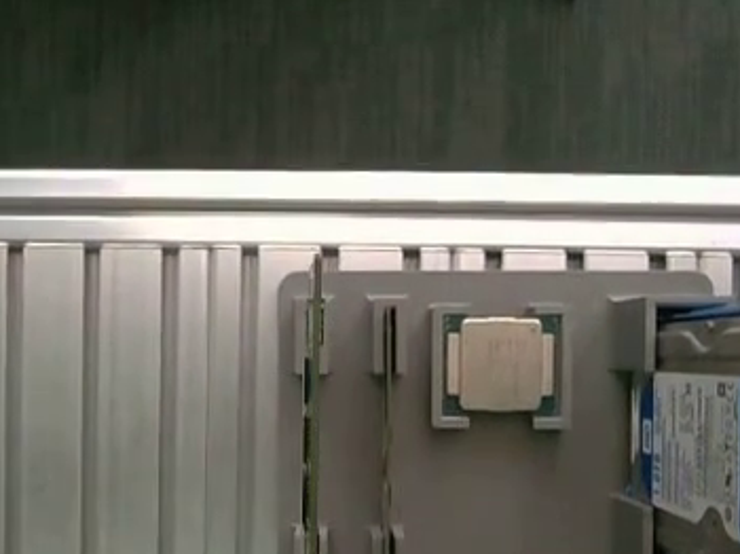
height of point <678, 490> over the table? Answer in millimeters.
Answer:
63
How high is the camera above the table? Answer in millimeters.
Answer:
415
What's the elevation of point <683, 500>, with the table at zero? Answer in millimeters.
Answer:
70
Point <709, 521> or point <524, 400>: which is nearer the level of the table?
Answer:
point <524, 400>
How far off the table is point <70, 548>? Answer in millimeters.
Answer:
0
